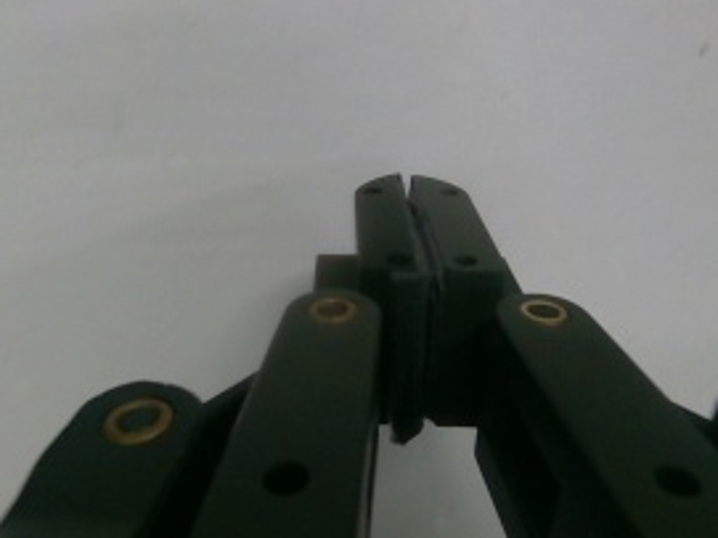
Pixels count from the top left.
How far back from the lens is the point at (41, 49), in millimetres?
124 millimetres.
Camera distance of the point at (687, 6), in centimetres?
Its depth is about 15.3 centimetres.
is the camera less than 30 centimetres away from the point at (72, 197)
yep
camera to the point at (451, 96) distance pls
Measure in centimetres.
About 13.4 centimetres.
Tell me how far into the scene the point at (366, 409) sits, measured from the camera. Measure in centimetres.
It's roughly 6.2 centimetres from the lens.
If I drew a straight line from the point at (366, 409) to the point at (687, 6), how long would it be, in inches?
Straight line: 6.0 inches.
